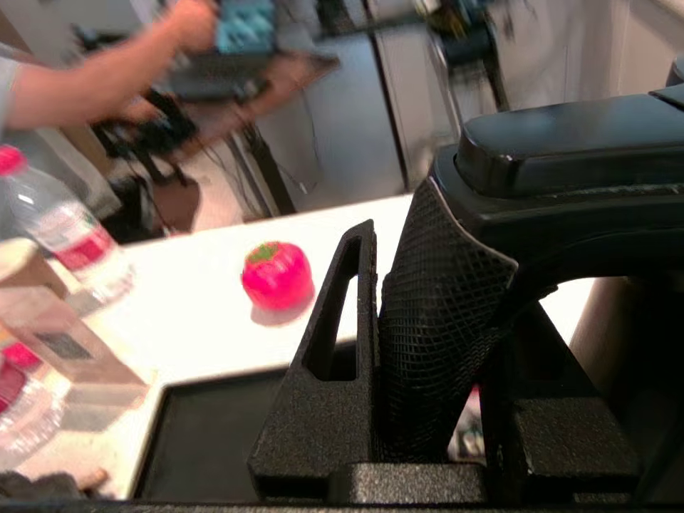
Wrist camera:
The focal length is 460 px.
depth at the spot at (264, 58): 1.318 metres
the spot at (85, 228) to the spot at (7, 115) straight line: 0.339 metres
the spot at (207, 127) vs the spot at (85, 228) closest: the spot at (85, 228)
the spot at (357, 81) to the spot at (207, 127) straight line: 0.714 metres
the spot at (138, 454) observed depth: 0.442 metres
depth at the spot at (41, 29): 2.981 metres
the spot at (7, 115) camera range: 0.758 metres
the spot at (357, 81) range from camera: 1.678 metres
